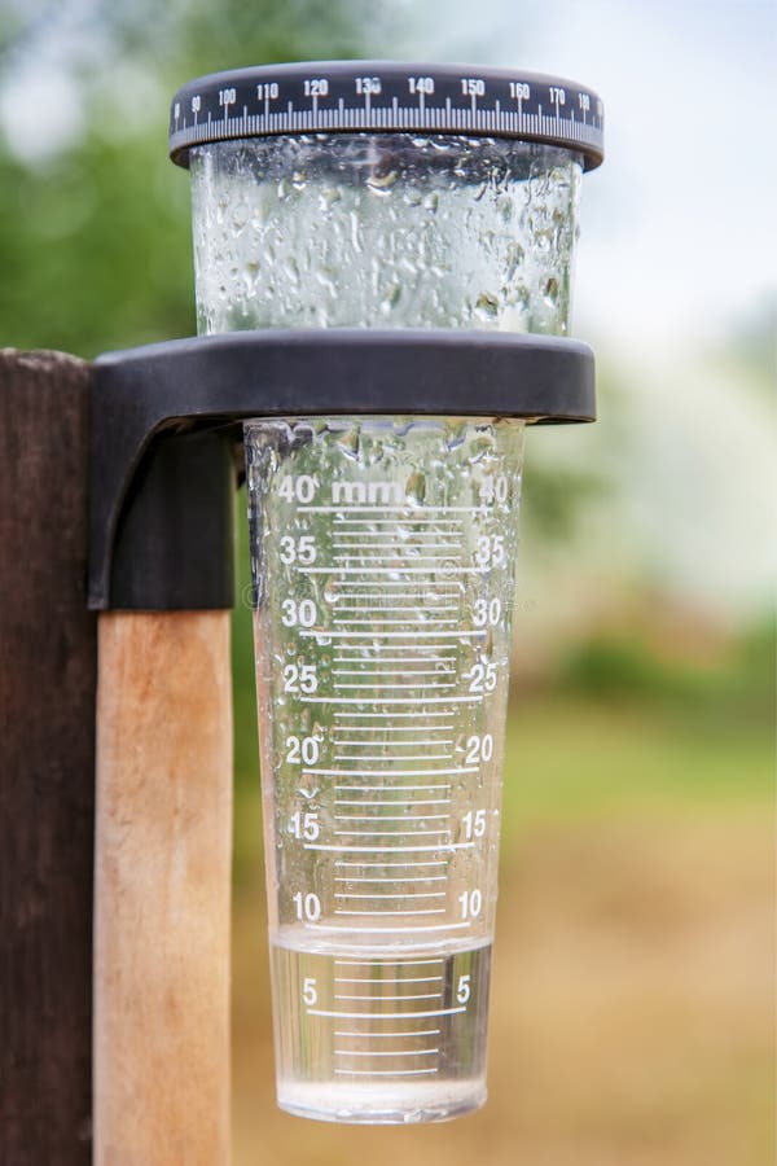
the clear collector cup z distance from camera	19.7 in
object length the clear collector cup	8.7 in
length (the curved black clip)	4.2 in
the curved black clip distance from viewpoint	19.2 in
